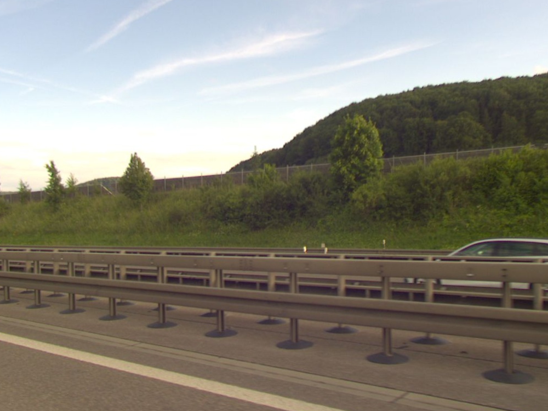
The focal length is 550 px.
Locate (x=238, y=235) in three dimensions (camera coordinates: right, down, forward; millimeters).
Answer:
(-3064, 2510, 46004)

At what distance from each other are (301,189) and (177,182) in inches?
788

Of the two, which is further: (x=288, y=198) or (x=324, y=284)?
(x=288, y=198)

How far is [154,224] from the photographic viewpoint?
171 feet

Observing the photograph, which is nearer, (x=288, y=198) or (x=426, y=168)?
(x=426, y=168)

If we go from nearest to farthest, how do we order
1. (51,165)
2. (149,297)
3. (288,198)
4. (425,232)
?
(149,297)
(425,232)
(288,198)
(51,165)

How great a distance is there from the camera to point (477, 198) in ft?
129

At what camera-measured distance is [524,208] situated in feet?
119

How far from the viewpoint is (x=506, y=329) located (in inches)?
208

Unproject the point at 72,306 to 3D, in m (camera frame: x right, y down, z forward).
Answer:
(-4.31, 2.08, 11.33)

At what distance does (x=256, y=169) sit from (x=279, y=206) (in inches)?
252

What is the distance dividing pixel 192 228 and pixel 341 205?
45.7 ft

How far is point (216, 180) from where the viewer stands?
52812 millimetres

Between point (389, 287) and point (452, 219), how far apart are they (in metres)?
32.5

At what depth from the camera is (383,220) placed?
40.6 m

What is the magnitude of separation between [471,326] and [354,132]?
3850 centimetres

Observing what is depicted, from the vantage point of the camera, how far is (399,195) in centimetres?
3961

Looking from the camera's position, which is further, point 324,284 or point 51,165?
point 51,165

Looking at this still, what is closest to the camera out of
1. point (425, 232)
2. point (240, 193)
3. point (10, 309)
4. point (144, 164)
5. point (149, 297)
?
point (149, 297)

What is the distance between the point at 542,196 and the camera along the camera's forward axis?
36.1 m

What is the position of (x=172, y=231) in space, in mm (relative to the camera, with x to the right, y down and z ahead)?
(-9405, 2341, 50182)

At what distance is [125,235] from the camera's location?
2076 inches

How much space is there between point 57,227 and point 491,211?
44615 millimetres
